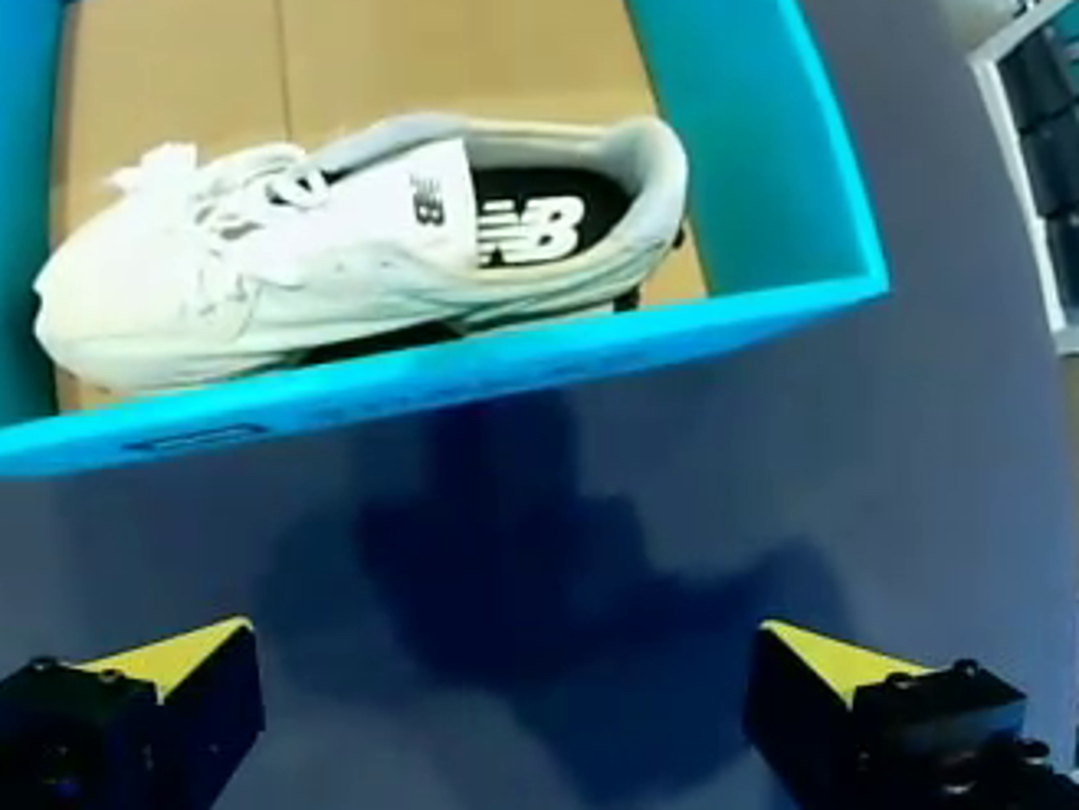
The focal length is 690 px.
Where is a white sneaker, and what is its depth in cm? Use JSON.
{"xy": [260, 257], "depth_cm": 23.7}
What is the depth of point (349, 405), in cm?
24.3
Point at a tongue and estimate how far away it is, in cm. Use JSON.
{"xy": [414, 201], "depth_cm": 24.3}
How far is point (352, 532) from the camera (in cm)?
32.7
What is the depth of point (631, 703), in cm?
33.8
